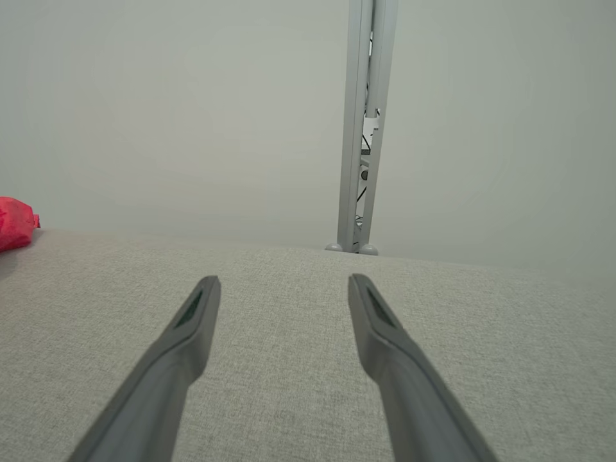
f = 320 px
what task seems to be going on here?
no clear task, the gripper is open and empty

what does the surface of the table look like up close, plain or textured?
it has a fine, speckled texture, a bit like woven fabric.

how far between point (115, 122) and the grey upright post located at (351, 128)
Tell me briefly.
Point (115, 122) and the grey upright post located at (351, 128) sit about 0.481 metres from each other.

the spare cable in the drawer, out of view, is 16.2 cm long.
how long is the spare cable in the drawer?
16.2 cm

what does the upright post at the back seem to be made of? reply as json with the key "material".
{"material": "metal"}

